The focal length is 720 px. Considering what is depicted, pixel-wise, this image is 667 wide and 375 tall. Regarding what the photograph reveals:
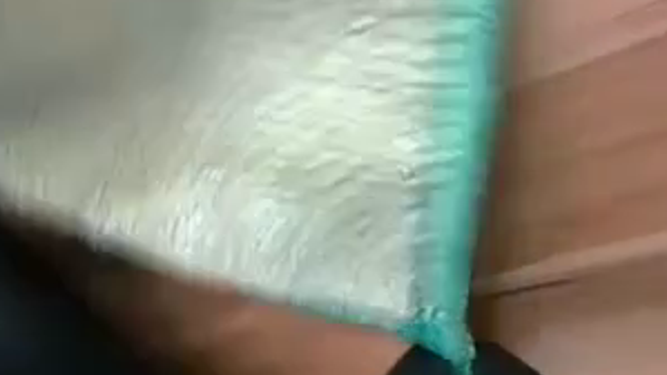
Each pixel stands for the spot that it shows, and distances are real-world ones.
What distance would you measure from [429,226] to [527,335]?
0.073 feet

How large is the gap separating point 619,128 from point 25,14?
0.075m

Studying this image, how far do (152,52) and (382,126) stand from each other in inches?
1.22

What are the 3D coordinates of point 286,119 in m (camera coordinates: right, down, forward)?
(-0.006, -0.008, 0.093)

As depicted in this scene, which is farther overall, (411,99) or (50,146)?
(50,146)

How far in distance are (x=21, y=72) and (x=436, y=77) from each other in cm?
6.0

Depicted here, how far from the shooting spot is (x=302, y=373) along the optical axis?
0.404 feet

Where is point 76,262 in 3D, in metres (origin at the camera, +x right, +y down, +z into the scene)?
(-0.043, 0.013, 0.127)

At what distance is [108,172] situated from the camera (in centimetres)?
11.1

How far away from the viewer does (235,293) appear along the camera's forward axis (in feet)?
0.380

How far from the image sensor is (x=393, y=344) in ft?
0.359

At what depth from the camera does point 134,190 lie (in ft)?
0.364

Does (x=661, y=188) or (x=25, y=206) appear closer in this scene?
(x=661, y=188)

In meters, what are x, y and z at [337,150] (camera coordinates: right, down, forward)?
(0.001, -0.004, 0.093)

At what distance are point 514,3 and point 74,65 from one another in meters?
0.060

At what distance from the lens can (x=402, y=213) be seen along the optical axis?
0.093 metres

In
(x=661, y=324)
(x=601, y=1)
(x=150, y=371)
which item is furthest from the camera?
(x=150, y=371)

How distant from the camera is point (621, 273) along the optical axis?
0.086m

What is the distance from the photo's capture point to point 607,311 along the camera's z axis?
0.091 m

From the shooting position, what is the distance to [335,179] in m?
0.095

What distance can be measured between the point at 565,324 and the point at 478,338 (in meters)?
0.013

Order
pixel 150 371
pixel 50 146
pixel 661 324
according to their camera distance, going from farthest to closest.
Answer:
pixel 150 371 > pixel 50 146 > pixel 661 324
